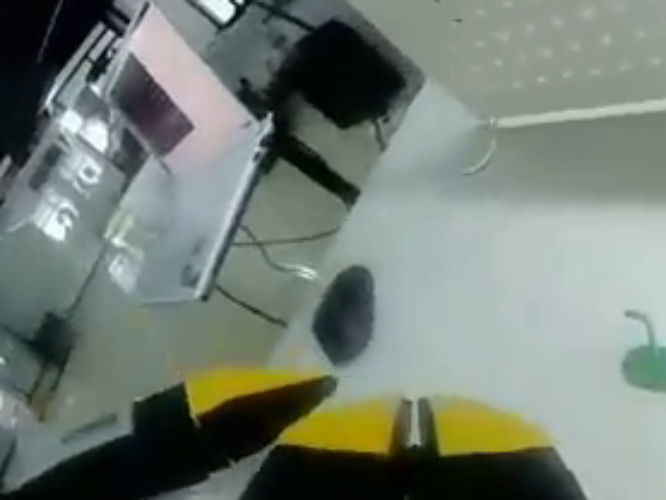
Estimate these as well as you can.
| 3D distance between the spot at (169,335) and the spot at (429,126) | 3.300 meters |
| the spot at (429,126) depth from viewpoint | 0.566 meters |
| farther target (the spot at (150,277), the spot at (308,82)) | the spot at (308,82) |
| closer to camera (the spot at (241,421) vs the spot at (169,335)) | the spot at (241,421) |
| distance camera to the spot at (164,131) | 0.808 meters |
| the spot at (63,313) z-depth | 5.436 meters |
